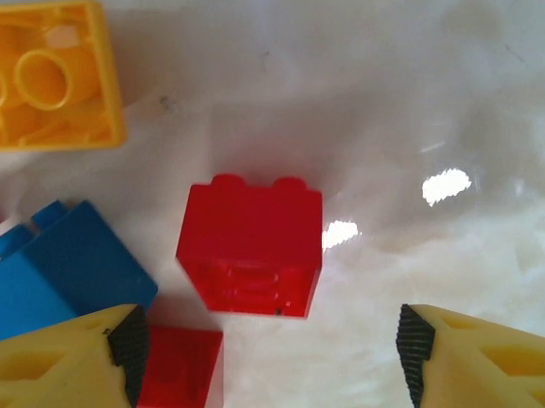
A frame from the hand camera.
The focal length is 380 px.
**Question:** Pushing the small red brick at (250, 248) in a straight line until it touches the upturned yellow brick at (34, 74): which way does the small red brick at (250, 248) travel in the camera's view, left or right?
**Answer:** Left

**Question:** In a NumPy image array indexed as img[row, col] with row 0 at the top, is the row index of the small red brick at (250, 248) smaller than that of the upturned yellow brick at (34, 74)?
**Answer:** No

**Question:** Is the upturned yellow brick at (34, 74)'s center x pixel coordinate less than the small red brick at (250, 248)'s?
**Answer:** Yes

